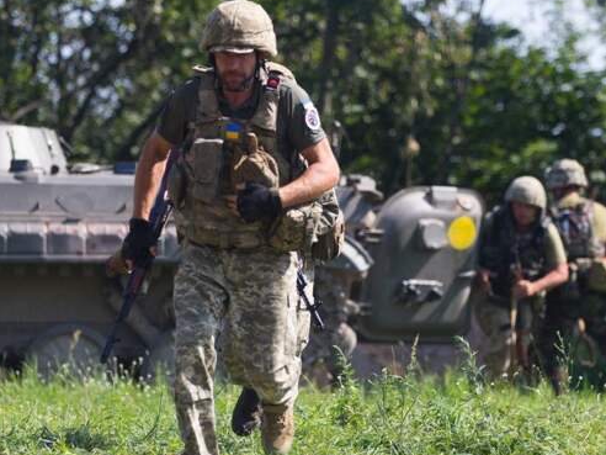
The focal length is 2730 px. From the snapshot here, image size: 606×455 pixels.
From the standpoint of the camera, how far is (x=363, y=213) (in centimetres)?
1947

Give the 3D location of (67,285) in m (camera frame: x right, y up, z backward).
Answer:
(-1.64, -0.40, -18.98)

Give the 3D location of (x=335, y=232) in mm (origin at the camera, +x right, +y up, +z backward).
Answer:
(137, -21, -11438)

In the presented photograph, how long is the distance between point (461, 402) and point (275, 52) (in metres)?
2.62

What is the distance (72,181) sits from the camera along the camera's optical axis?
18593 mm

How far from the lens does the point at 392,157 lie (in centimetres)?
3042

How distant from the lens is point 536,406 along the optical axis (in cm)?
1366

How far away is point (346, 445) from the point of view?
11.7 metres

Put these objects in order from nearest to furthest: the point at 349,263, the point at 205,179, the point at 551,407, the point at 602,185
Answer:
1. the point at 205,179
2. the point at 551,407
3. the point at 349,263
4. the point at 602,185

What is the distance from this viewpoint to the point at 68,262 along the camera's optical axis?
17936 millimetres

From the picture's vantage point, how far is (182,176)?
1046cm

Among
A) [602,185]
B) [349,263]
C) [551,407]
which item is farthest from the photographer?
[602,185]

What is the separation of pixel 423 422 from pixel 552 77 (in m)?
16.7

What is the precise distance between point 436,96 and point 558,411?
57.4ft

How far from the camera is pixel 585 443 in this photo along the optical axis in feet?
38.8

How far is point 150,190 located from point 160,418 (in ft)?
7.43

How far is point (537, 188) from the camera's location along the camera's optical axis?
17.6m

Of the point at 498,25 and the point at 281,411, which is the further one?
the point at 498,25

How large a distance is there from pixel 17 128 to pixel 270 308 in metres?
9.97

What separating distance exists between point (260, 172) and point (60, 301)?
892 centimetres

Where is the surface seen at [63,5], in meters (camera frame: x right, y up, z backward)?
(-2.71, 2.51, -30.96)

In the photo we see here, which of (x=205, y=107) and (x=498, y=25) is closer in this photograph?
(x=205, y=107)

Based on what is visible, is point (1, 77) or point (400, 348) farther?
point (1, 77)
